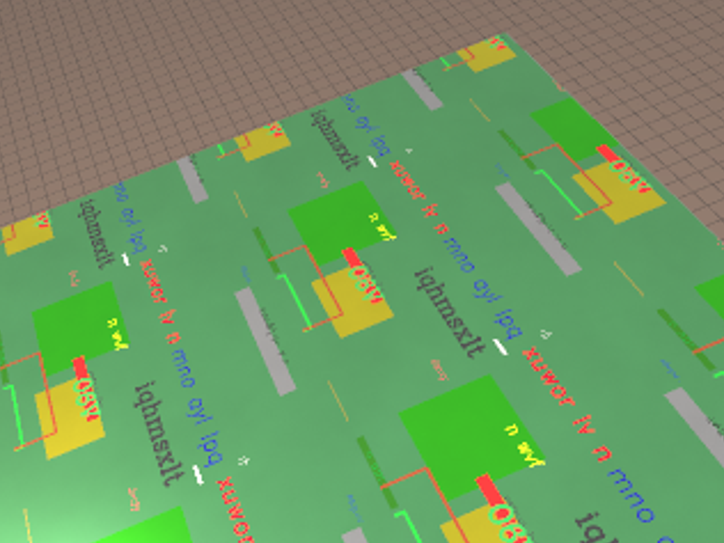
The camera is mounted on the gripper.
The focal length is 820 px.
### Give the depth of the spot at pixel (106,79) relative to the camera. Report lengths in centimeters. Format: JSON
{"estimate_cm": 184.9}

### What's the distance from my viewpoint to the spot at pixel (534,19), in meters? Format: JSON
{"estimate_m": 1.767}

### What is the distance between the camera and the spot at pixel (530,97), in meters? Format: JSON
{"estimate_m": 0.523}

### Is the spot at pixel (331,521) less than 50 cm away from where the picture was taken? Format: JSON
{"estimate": true}

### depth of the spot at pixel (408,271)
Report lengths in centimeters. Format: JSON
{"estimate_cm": 44.1}

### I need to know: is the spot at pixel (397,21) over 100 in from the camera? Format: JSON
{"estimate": false}

